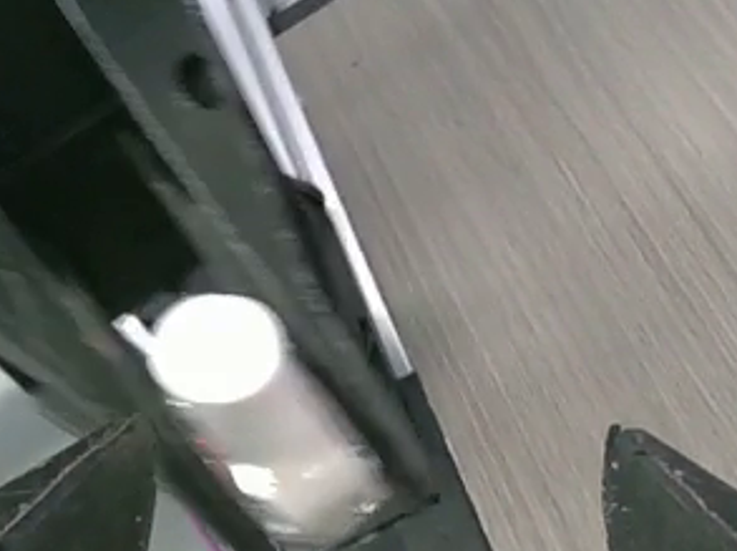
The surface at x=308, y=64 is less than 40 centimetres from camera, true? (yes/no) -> no
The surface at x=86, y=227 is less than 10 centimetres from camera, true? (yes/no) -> no
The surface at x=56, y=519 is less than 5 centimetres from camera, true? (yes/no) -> no
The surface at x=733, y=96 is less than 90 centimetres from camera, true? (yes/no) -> yes
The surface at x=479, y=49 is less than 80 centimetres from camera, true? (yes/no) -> yes
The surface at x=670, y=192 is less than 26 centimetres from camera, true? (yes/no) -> no
